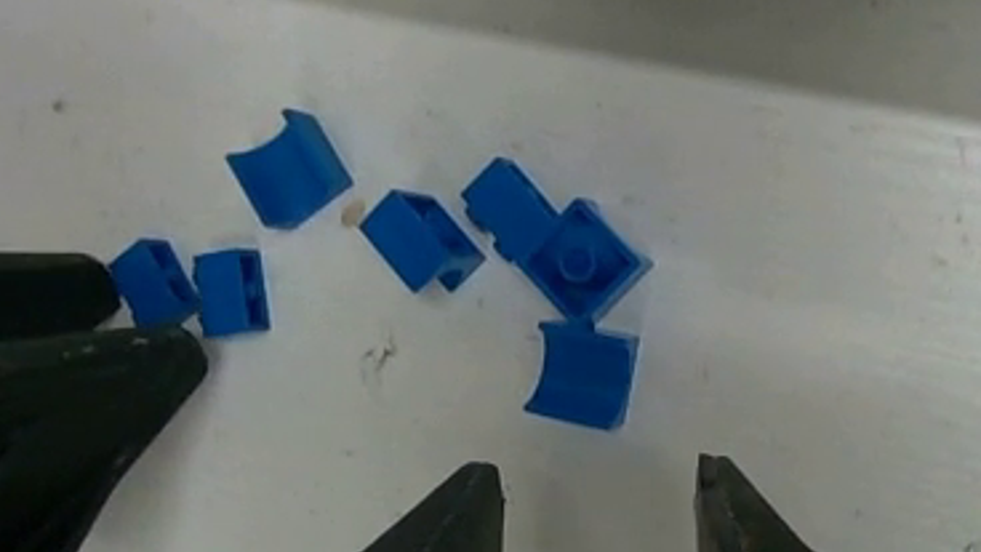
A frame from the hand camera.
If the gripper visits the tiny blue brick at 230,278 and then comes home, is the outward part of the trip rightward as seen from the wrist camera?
no
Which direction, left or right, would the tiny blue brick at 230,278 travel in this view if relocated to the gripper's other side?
right
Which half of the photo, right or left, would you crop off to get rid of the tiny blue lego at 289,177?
left
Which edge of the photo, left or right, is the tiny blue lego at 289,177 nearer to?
left
